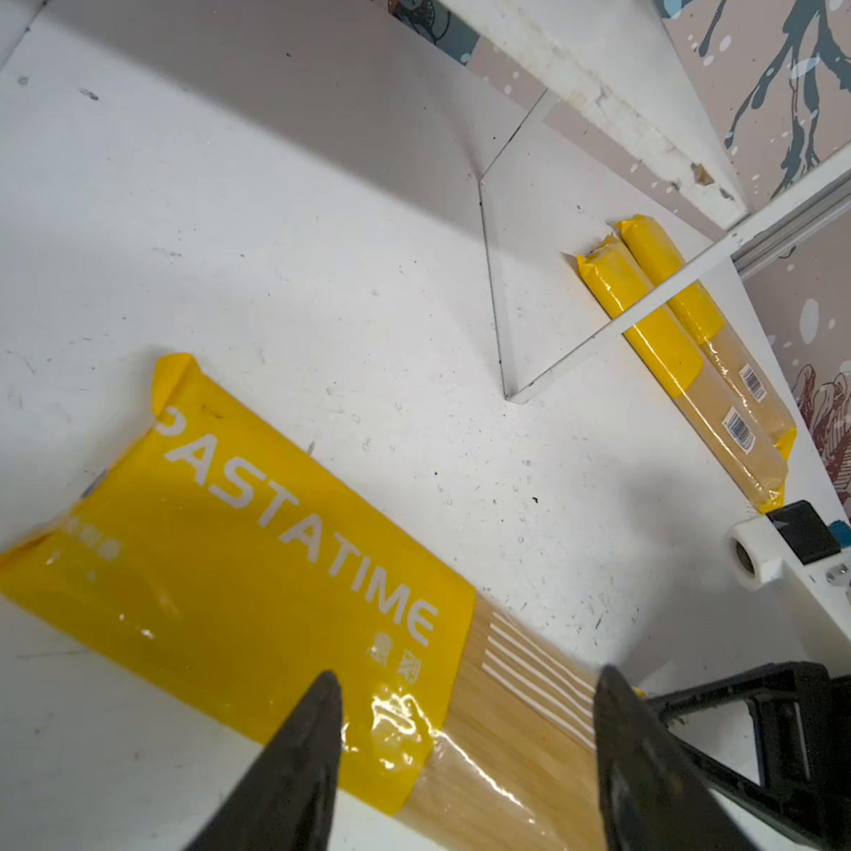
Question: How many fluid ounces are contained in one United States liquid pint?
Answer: 16 fluid ounces

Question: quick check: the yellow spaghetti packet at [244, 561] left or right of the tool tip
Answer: For the yellow spaghetti packet at [244, 561], it's left.

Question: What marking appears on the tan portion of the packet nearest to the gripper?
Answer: Parallel pale stripes

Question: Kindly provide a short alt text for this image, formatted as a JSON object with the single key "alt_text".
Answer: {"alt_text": "Gripper view of a yellow and tan packet on a scuffed white surface, with two similar packets in the background."}

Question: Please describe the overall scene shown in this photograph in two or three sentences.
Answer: A camera mounted near a gripper looks down at a scuffed white surface, where a large yellow and tan packet lies close to the dark gripper fingers. Two similar packets lie side by side beyond a clear panel with a white edge. Part of another mechanical device is visible at the right, and a patterned backdrop appears along the upper right.

